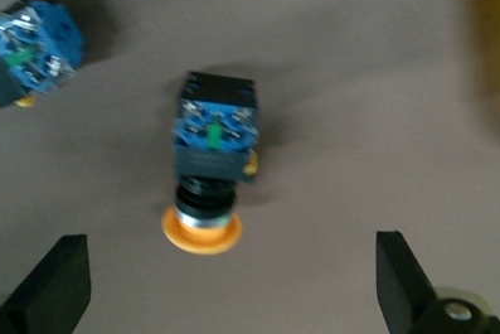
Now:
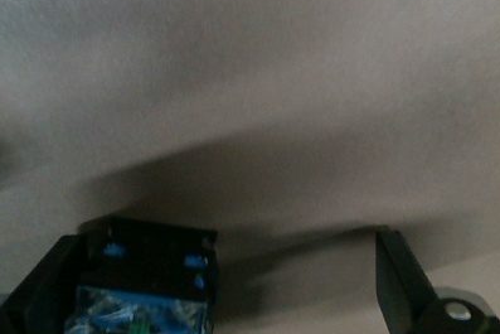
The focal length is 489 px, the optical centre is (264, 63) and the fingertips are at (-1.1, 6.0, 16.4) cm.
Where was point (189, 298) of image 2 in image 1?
[244, 106]
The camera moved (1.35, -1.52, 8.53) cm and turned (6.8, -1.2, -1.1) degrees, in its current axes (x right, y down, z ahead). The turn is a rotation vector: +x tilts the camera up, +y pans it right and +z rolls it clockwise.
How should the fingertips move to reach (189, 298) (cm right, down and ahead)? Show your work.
Match in image 1: (244, 106)
Lens distortion: small
Without the rotation = (244, 106) rotated by (-6.8, 1.2, 1.1) degrees = (253, 165)
Shift in y = 165 - 298 = -133 px
Pixels from centre = 165 - 63 = 102 px
Depth = (focal length * move down - pixels from centre * move ahead) / shift = (489 * (-1.52) - 102 * 8.53) / (-133) = (-743.28 - 870.06) / (-133) = -1613.34 / (-133) = 12.1 cm
Right of the camera = (x - centre x) * depth / focal length = (189 - 264) * 12.1 / 489 = -1.9 cm
Down from the camera = (y - centre y) * depth / focal length = (298 - 63) * 12.1 / 489 = 5.8 cm
From the fingertips = (right, down, depth) - fingertips = (-1.9, 5.8, 12.1) - (-1.1, 6.0, 16.4) = (-0.8, -0.2, -4.3) cm
If I closed now, would that point be between the fingertips? maybe
